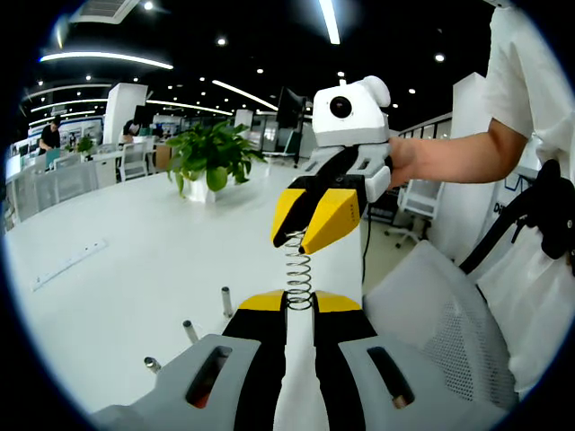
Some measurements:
Depth check: is the surface at <205, 301> in front of the surface at <232, 114> from the camera's point of view? yes
Tell me which of the surface at <196, 139> and the surface at <354, 258> sits nearer to the lens. surface at <354, 258>
What distance is the surface at <225, 301> from the camera at? In cm, please. Number only. 23.2
dist the surface at <225, 301> to the surface at <212, 145>? In cm, please. Number only. 49.5
Identify whichever of the surface at <193, 287> and the surface at <212, 145> lies farther from the camera. surface at <212, 145>
From the surface at <196, 139>, how far is the surface at <232, 114>? In cm, please. Number only. 623.1
